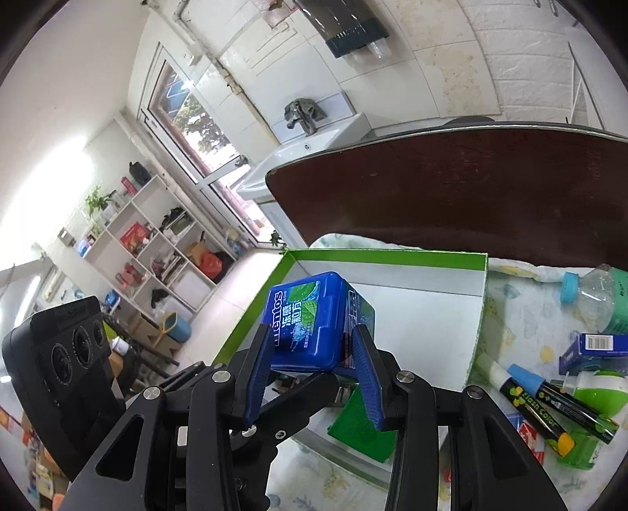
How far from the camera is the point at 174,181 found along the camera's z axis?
5.694ft

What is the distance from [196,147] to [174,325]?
4.929ft

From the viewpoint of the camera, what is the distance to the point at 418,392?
6.8 centimetres

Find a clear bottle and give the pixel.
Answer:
[597, 299]

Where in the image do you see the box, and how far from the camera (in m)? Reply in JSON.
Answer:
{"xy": [306, 315], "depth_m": 0.121}

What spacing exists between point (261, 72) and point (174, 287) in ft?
6.12

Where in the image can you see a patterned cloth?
(522,315)

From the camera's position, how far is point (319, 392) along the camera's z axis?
10.5 cm

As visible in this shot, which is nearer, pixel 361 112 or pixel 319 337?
pixel 319 337

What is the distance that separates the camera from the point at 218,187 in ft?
5.70

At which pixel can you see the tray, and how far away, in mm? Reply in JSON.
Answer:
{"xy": [393, 258], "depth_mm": 250}

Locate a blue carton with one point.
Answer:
(593,350)

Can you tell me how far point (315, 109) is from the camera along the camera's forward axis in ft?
2.27

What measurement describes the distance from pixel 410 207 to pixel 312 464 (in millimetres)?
294

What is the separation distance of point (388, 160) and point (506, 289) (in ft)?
0.62

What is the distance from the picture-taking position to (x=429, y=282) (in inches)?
9.69

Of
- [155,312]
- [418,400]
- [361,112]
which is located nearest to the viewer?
[418,400]

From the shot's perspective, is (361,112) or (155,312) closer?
(361,112)

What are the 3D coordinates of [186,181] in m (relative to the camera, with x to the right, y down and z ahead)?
(-1.114, -0.770, 1.822)

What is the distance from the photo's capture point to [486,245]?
212mm

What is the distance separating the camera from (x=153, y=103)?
4.033 feet

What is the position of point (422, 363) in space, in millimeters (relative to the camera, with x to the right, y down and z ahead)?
(109, 93, 209)
